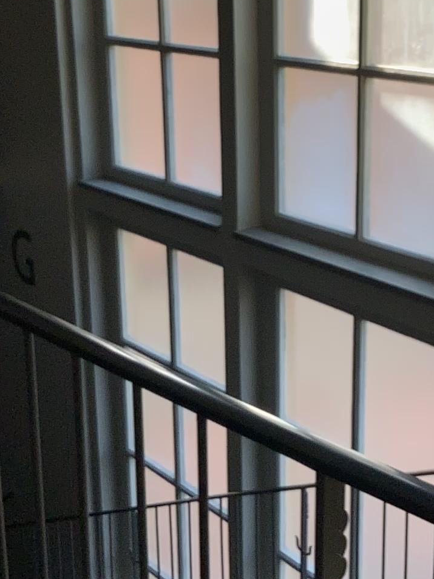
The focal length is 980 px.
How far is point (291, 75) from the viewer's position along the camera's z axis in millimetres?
4926

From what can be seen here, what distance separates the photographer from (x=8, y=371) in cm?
167

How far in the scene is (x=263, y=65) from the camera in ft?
16.0

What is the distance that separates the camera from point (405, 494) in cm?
107

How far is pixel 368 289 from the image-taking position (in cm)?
462

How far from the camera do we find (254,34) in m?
4.85

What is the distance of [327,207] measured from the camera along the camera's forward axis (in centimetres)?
494

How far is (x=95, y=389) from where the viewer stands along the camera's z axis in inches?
57.4

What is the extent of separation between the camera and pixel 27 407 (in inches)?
64.9
